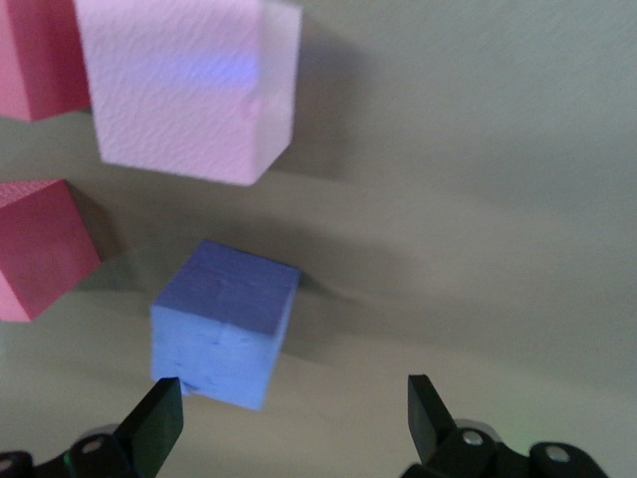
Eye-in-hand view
The in-plane displacement between the gripper axis and the pale pink block at (x=193, y=77) amounts to 3 cm to the left and 12 cm up.
The three-part move needed to put the fingertips on the purple block at (x=220, y=318) is 4 cm to the left, 2 cm up and 2 cm forward.
